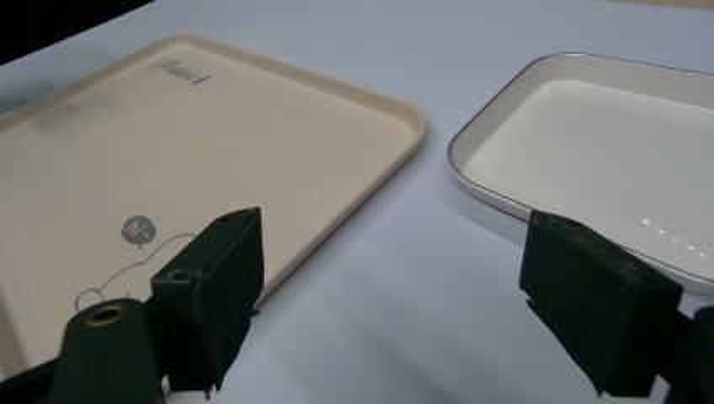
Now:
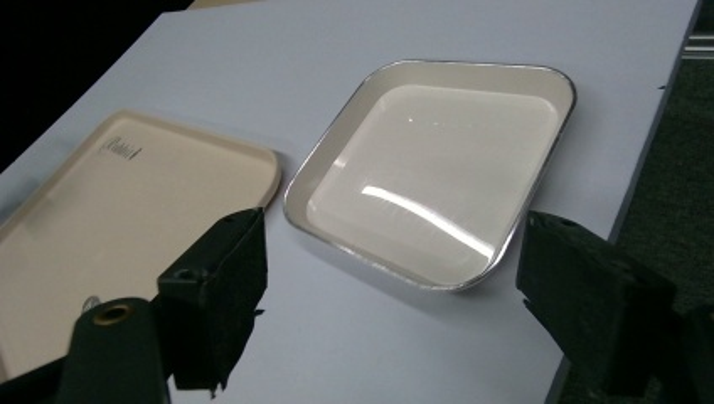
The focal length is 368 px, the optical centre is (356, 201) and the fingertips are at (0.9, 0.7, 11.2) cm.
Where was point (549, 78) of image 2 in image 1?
out of view
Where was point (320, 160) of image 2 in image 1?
[480, 128]
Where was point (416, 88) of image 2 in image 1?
[582, 86]
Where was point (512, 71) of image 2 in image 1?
out of view
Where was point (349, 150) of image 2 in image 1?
[509, 127]
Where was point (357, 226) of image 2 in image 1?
[526, 196]
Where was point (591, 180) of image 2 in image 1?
out of view
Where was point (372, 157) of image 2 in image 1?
[535, 139]
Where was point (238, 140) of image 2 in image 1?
[361, 88]
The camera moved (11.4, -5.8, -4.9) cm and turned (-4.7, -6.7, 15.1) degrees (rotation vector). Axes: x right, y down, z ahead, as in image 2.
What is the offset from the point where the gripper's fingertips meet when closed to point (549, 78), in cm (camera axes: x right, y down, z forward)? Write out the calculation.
Same point in image 1: out of view, so can't triangulate
Depth ≈ 21.2 cm
Right of the camera ≈ 11.3 cm
Down from the camera ≈ -7.2 cm
Offset = (right, down, depth) − fingertips = (11.3, -7.2, 21.2) − (0.9, 0.7, 11.2) = (10.4, -7.9, 10.0) cm
Would the fingertips close on that exact spot? no
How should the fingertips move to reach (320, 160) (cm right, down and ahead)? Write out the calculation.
Same point in image 1: (480, 128)
Lens distortion: small
With the camera's turn undone = (480, 128) rotated by (4.7, 6.7, -15.1) degrees = (504, 54)
Disparity in x = 504 − 320 = 184 px
Pixels from centre = 504 − 356 = 148 px
Depth = (focal length × move right − pixels from centre × move ahead) ÷ disparity = (368 × 11.4 − 148 × (-4.9)) ÷ 184 = (4195.2 − (-725.2)) ÷ 184 = 4920.4 ÷ 184 = 26.7 cm
Right of the camera = (x − centre x) × depth ÷ focal length = (320 − 356) × 26.7 ÷ 368 = -2.6 cm
Down from the camera = (y − centre y) × depth ÷ focal length = (160 − 201) × 26.7 ÷ 368 = -3.0 cm
Offset = (right, down, depth) − fingertips = (-2.6, -3.0, 26.7) − (0.9, 0.7, 11.2) = (-3.5, -3.7, 15.5) cm
Would the fingertips close on that exact spot? no
